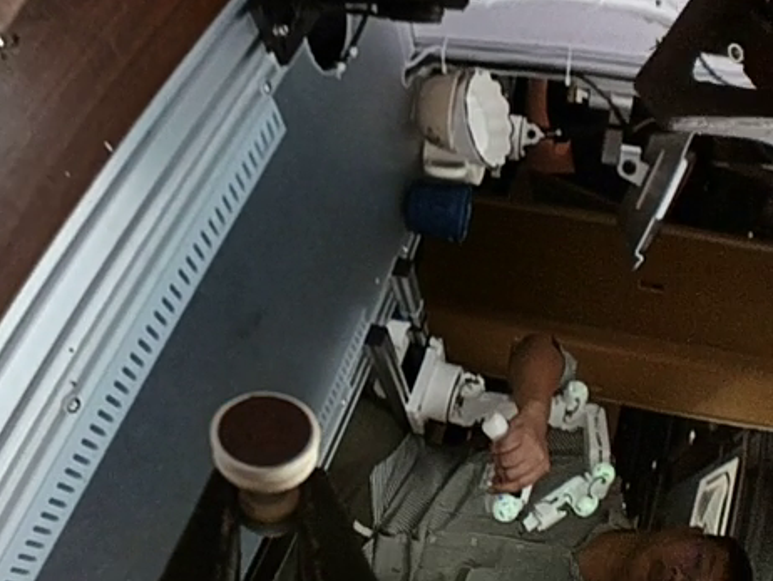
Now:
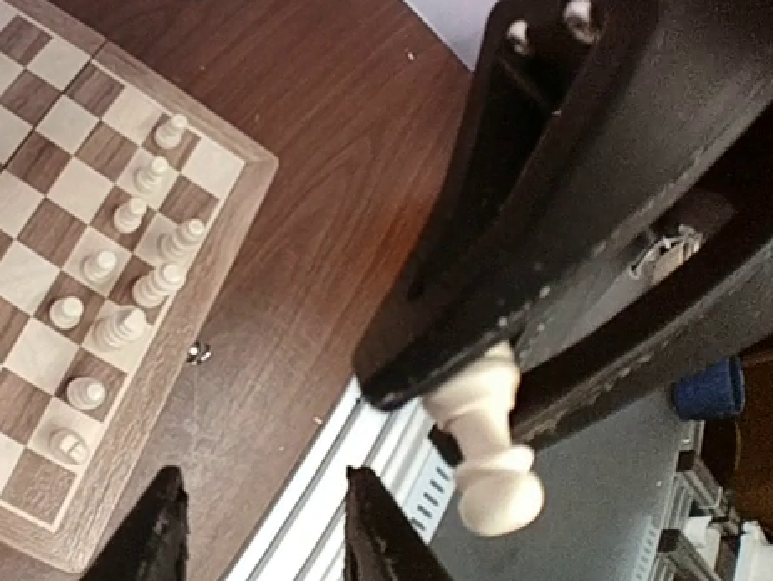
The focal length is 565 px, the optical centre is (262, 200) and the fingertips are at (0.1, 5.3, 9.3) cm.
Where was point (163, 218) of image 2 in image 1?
out of view
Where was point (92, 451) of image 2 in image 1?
out of view
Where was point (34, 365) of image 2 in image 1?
out of view
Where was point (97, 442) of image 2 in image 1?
out of view
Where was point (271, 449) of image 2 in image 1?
[57, 173]
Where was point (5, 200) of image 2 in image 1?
out of view
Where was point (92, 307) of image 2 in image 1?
out of view
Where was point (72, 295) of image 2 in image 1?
out of view
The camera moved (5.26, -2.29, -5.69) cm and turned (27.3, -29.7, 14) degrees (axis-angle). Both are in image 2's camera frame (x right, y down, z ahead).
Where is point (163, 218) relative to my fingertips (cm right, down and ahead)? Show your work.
Match in image 1: out of view, so can't triangulate
Depth ≈ 32.8 cm
Right of the camera ≈ -5.9 cm
Down from the camera ≈ 1.1 cm
Offset = (right, down, depth) - fingertips = (-5.9, 1.1, 32.8) - (0.1, 5.3, 9.3) = (-6.0, -4.2, 23.5) cm
Between the fingers? no
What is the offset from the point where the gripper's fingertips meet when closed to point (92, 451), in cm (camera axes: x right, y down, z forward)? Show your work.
Match in image 1: out of view, so can't triangulate
Depth ≈ 26.2 cm
Right of the camera ≈ -8.7 cm
Down from the camera ≈ 12.9 cm
Offset = (right, down, depth) - fingertips = (-8.7, 12.9, 26.2) - (0.1, 5.3, 9.3) = (-8.8, 7.6, 16.9) cm
Between the fingers? no
